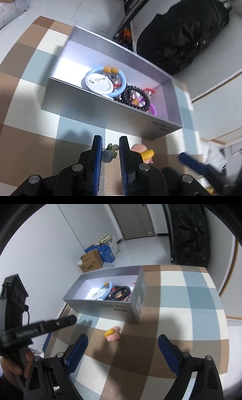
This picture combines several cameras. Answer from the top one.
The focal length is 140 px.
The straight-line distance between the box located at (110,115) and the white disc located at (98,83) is 6.0 cm.
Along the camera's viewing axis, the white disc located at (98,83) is 19.4 cm out.
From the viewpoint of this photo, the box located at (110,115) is 15.3 cm away.
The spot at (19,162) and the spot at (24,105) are 6.6 cm apart.
